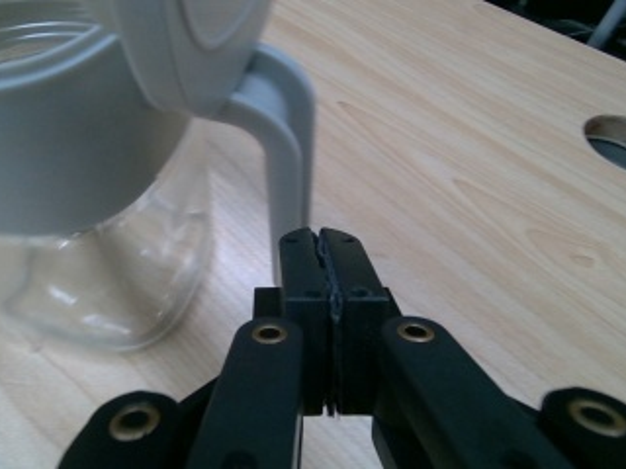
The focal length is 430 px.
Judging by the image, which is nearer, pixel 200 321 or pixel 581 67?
pixel 200 321

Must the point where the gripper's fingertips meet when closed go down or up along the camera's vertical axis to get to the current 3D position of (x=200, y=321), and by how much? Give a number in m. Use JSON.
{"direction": "down", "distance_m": 0.025}

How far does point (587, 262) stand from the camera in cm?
18.7

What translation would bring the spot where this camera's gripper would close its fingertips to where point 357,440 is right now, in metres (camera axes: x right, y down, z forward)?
(0.014, 0.058, 0.020)

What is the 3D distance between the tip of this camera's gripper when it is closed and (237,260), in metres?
0.062

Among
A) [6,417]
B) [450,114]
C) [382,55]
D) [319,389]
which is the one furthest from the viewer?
[382,55]

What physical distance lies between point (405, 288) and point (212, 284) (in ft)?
0.245

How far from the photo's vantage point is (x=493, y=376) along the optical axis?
15.1 cm

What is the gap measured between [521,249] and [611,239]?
0.144 feet

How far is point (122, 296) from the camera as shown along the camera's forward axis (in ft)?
0.498

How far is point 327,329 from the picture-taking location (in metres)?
0.080

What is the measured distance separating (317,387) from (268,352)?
0.061ft

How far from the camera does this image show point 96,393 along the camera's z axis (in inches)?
5.13

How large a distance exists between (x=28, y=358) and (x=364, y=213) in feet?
0.457

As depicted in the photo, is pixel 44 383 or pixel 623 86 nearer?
pixel 44 383

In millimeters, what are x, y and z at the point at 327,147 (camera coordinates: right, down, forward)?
(7, -43, 213)

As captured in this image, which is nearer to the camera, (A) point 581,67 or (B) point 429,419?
(B) point 429,419

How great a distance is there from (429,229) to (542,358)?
6.4 centimetres

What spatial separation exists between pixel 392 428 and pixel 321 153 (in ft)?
0.518

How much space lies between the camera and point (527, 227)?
195mm

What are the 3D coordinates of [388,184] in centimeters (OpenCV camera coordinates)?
(3.5, -2.3, 20.2)

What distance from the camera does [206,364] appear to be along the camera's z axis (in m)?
0.141

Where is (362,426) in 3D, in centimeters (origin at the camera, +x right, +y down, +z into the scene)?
(1.5, 6.1, 13.6)

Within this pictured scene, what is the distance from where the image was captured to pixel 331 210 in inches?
7.43

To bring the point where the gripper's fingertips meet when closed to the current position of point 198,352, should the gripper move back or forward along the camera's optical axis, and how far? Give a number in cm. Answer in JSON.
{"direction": "forward", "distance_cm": 3.0}

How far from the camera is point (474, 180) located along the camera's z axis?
0.688 ft

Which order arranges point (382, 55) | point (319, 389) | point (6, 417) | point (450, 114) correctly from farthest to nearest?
point (382, 55) → point (450, 114) → point (6, 417) → point (319, 389)
